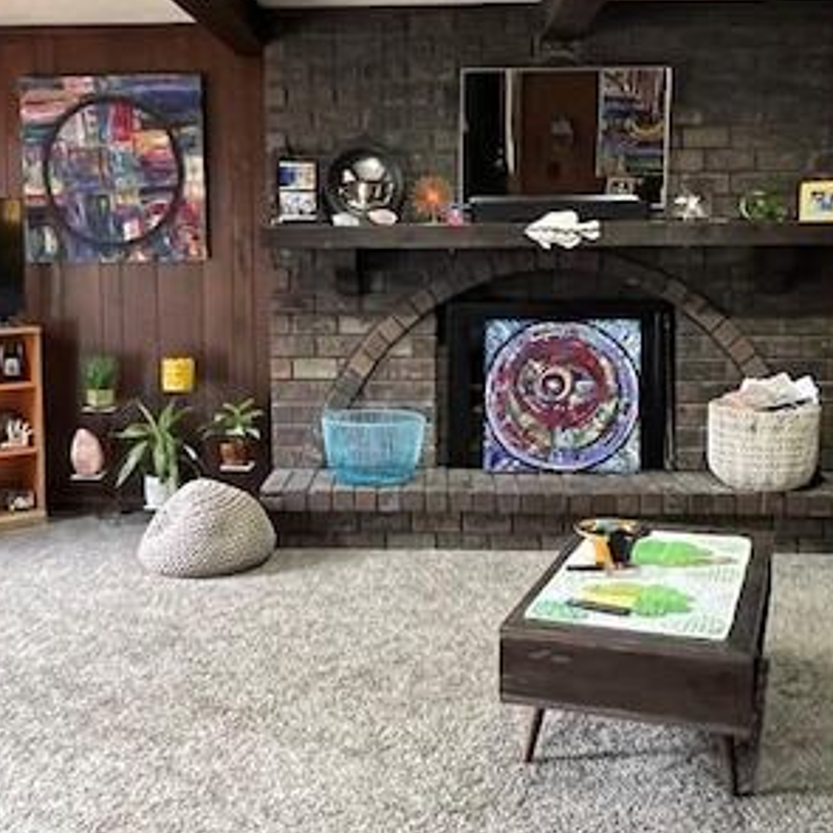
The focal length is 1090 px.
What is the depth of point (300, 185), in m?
4.723
